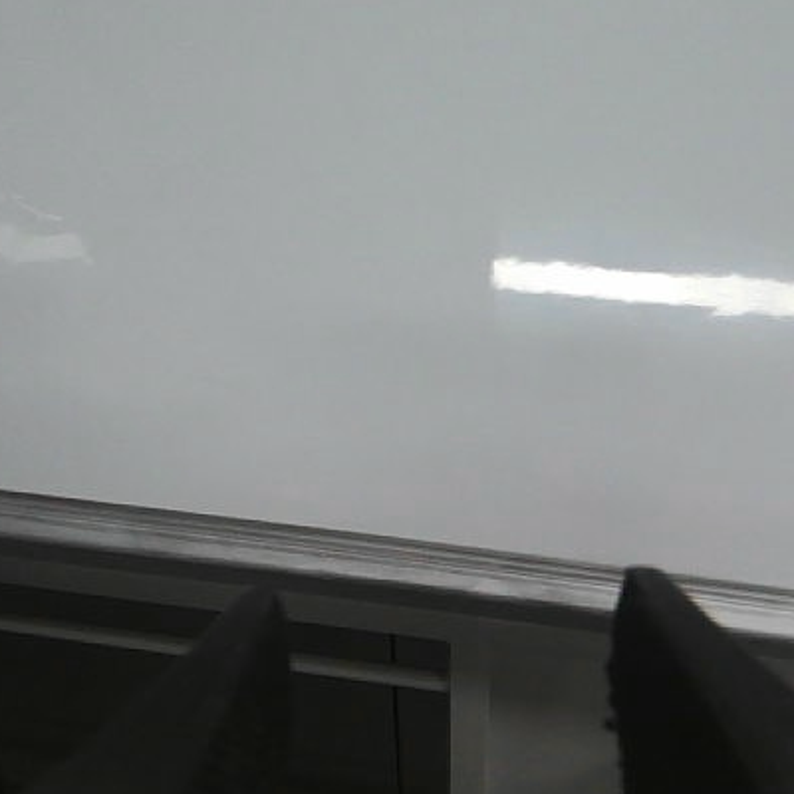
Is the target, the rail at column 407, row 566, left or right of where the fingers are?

Left.

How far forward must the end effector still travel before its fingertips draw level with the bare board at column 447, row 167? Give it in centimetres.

26.6 cm.

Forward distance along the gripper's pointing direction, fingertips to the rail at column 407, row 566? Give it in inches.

9.1 in.

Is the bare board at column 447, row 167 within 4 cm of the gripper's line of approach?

Yes.

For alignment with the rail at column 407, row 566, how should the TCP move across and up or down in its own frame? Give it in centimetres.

1.5 cm to the left, 12.8 cm down.

